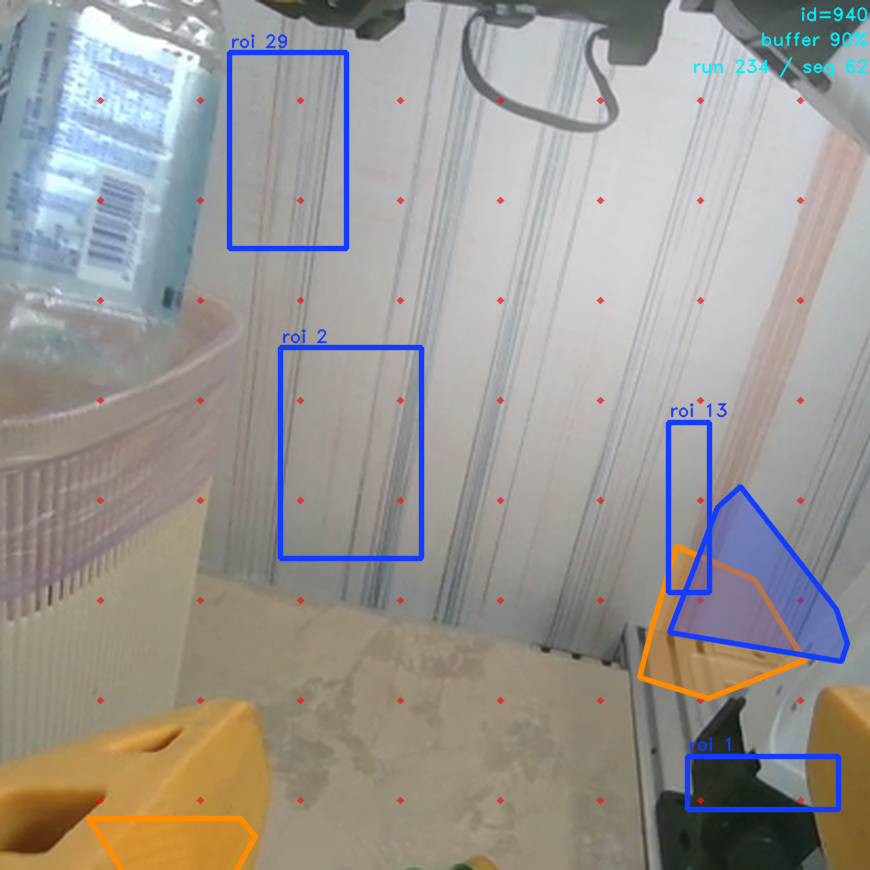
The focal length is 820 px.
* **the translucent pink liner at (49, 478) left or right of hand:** Left.
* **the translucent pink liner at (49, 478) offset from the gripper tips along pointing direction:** 0.22 metres.
